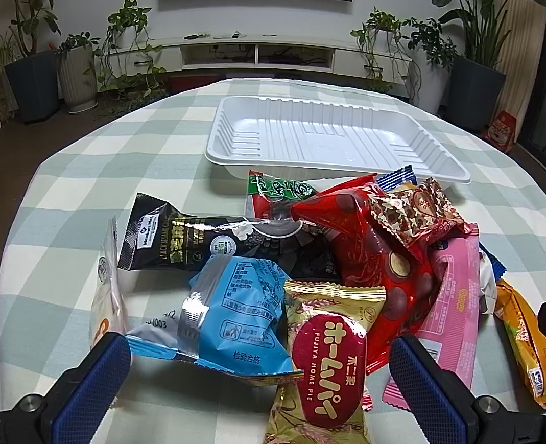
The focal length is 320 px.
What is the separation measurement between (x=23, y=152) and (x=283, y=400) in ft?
6.895

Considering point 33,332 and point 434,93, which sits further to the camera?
point 434,93

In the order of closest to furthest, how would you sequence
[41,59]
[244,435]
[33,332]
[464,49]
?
1. [244,435]
2. [33,332]
3. [41,59]
4. [464,49]

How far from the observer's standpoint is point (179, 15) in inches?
71.00

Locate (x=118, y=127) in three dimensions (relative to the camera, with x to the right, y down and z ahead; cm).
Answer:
(-21.2, -13.4, 38.6)

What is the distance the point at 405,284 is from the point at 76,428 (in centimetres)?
15.1

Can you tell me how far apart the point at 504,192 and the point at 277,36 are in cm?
202.2

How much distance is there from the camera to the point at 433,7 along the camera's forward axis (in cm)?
170.0

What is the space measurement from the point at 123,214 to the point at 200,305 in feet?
0.524

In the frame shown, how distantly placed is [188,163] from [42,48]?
8.014ft

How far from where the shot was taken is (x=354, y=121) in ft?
1.380

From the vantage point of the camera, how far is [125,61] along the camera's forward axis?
5.620 feet

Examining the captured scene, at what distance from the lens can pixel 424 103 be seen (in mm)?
1952

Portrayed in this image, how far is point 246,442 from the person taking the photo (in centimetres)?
11.6

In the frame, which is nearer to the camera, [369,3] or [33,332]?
[33,332]

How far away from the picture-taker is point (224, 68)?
1893 mm

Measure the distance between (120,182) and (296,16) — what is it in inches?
84.58

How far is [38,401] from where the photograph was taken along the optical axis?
0.173 feet

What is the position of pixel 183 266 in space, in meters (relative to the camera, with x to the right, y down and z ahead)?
(-0.053, 0.026, 0.178)

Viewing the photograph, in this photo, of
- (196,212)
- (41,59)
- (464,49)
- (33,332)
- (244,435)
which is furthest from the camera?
(464,49)

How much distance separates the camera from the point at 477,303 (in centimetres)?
14.3

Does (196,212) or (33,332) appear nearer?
(33,332)

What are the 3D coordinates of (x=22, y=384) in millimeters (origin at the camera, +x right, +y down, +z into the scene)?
(-142, 90, 118)
